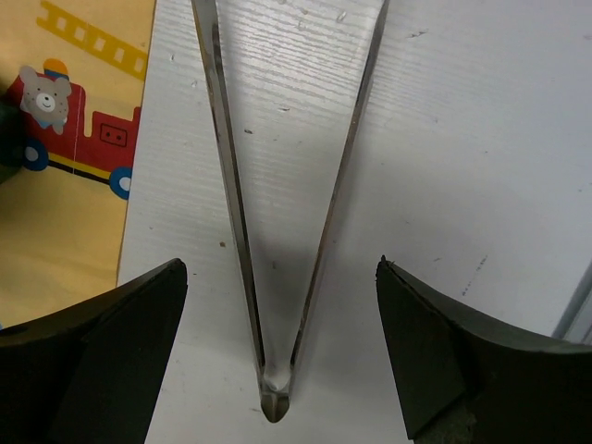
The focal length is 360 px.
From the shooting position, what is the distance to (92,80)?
184mm

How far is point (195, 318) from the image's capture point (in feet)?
0.719

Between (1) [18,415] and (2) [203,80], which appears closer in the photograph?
(1) [18,415]

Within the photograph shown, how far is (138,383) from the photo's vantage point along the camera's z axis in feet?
0.342

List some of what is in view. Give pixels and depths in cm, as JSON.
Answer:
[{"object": "table", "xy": [482, 140], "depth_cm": 17.9}]

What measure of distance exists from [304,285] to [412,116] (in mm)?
106

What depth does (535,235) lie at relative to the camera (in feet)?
0.620

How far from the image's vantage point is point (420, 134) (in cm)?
18.0

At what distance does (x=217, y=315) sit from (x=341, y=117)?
0.134m

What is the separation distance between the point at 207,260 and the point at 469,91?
0.162 metres

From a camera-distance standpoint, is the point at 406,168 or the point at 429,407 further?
the point at 406,168

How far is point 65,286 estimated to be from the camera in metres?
0.220

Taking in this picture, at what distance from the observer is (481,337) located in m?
0.073

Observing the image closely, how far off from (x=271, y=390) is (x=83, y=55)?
21.2 cm

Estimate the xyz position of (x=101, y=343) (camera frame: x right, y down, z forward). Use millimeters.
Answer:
(-46, 27, 84)

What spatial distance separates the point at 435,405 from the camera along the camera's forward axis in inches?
3.44

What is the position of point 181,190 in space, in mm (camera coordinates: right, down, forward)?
(-63, -20, 197)
